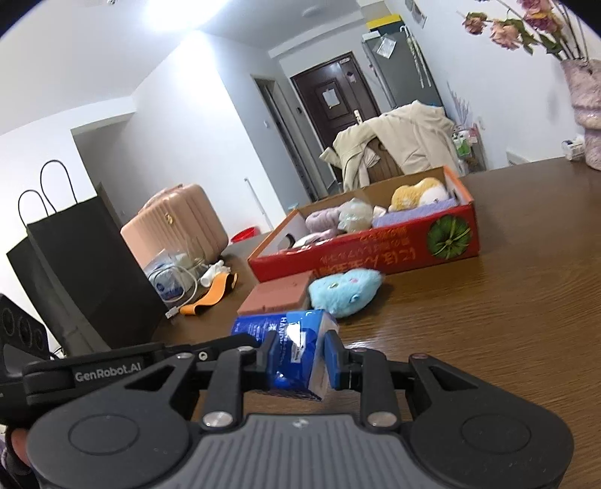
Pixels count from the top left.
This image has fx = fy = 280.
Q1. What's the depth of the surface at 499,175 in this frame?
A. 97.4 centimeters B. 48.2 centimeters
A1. B

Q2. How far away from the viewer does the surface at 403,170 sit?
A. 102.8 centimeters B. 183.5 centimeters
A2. A

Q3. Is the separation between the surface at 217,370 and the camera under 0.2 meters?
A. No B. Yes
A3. B

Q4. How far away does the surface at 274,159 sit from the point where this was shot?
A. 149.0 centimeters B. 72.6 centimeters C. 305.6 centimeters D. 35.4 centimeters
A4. C

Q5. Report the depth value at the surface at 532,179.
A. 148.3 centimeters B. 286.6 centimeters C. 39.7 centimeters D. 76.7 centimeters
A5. C

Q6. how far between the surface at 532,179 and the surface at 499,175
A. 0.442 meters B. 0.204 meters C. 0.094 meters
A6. C

